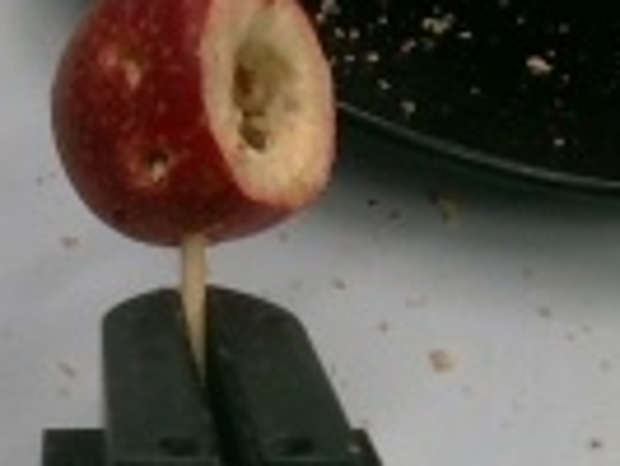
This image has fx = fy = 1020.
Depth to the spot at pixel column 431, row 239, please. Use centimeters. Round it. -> 19 centimeters.
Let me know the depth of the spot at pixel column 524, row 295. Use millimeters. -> 191 millimeters.
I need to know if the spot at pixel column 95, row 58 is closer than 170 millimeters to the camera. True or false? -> true
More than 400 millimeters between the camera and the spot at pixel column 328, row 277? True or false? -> false
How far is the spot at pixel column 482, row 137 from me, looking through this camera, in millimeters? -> It's about 183 millimeters away.
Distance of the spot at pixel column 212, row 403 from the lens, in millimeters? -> The camera is 93 millimeters from the spot at pixel column 212, row 403.
